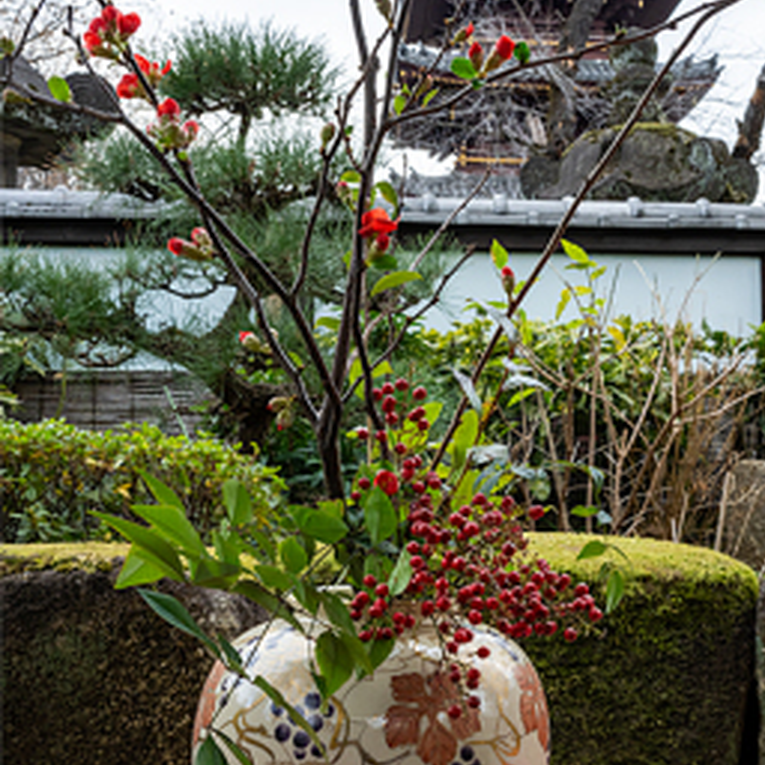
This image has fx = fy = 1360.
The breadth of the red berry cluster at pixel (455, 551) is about 0.17m.
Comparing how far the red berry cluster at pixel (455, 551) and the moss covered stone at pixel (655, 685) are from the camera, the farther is the moss covered stone.
